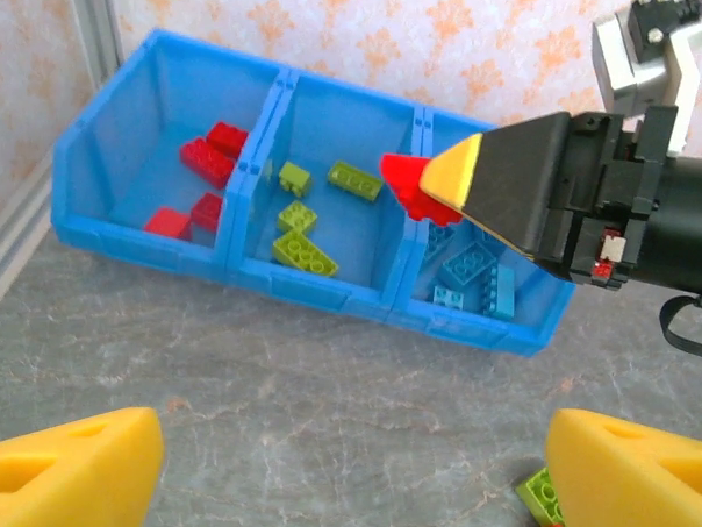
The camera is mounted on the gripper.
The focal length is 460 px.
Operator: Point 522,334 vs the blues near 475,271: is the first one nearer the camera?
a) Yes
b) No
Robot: a) Yes
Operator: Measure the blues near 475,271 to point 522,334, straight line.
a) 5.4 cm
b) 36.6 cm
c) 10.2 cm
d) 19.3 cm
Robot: c) 10.2 cm
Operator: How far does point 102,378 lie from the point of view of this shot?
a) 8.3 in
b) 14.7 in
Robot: b) 14.7 in
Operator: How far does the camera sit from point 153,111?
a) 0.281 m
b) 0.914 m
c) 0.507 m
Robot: c) 0.507 m
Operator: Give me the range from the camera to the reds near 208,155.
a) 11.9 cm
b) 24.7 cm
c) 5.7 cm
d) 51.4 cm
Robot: d) 51.4 cm
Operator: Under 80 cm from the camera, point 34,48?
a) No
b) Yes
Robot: b) Yes
